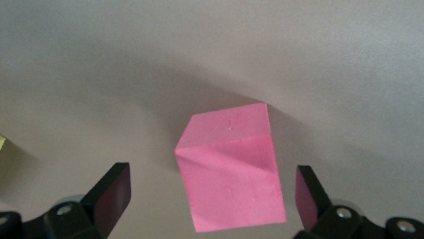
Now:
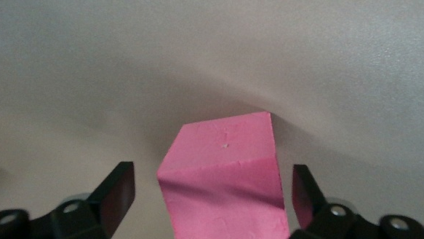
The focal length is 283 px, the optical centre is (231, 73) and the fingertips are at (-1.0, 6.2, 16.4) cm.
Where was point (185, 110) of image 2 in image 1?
[194, 102]
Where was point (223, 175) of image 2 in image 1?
[229, 151]
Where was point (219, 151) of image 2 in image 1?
[224, 133]
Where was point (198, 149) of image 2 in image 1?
[208, 132]
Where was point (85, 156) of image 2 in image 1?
[107, 144]
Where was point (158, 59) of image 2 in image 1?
[170, 59]
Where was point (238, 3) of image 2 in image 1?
[238, 11]
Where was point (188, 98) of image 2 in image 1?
[197, 92]
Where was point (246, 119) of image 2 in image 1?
[246, 108]
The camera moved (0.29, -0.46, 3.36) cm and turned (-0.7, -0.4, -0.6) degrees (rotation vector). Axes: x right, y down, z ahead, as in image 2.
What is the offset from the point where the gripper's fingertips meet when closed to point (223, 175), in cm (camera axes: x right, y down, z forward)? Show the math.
In image 1: (229, 151)
Lens distortion: small
Corrected for the turn = (229, 151) rotated by (0.7, 0.4, 0.6) degrees = (230, 147)
Shift in y = 147 - 175 = -28 px
Pixels from centre = 147 - 73 = 74 px
Depth = (focal length * move down - pixels from centre * move ahead) / shift = (283 * (-0.46) - 74 * 3.36) / (-28) = (-130.18 - 248.64) / (-28) = -378.82 / (-28) = 13.5 cm
Right of the camera = (x - centre x) * depth / focal length = (223 - 231) * 13.5 / 283 = -0.4 cm
Down from the camera = (y - centre y) * depth / focal length = (175 - 73) * 13.5 / 283 = 4.9 cm
Offset = (right, down, depth) - fingertips = (-0.4, 4.9, 13.5) - (-1.0, 6.2, 16.4) = (0.6, -1.3, -2.9) cm
If I closed now, would that point be between the fingertips? maybe
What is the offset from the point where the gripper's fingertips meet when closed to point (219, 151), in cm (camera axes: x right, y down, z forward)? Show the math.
In image 1: (224, 133)
Lens distortion: small
Corrected for the turn = (224, 133) rotated by (0.7, 0.4, 0.6) degrees = (225, 129)
Shift in y = 129 - 151 = -22 px
Pixels from centre = 129 - 73 = 56 px
Depth = (focal length * move down - pixels from centre * move ahead) / shift = (283 * (-0.46) - 56 * 3.36) / (-22) = (-130.18 - 188.16) / (-22) = -318.34 / (-22) = 14.5 cm
Right of the camera = (x - centre x) * depth / focal length = (219 - 231) * 14.5 / 283 = -0.6 cm
Down from the camera = (y - centre y) * depth / focal length = (151 - 73) * 14.5 / 283 = 4.0 cm
Offset = (right, down, depth) - fingertips = (-0.6, 4.0, 14.5) - (-1.0, 6.2, 16.4) = (0.4, -2.2, -1.9) cm
If I closed now, would that point be between the fingertips? no
